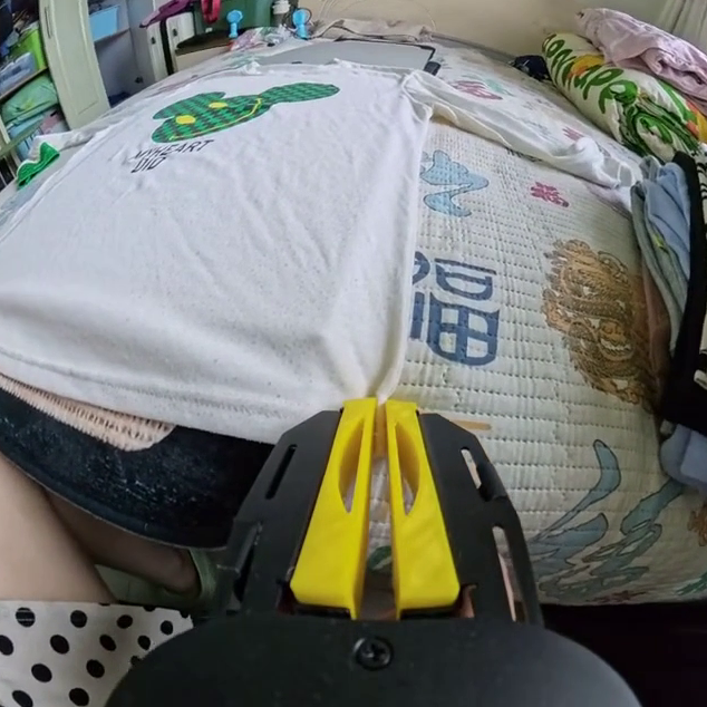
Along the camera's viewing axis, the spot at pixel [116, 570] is 327 millimeters out.
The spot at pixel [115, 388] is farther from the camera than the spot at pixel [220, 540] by 24 millimeters.
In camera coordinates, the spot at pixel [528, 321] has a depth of 218 millimeters.
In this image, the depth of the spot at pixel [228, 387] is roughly 166 millimeters.
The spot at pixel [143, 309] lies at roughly 183 millimeters from the camera.
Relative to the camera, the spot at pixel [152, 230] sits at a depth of 229 millimeters.
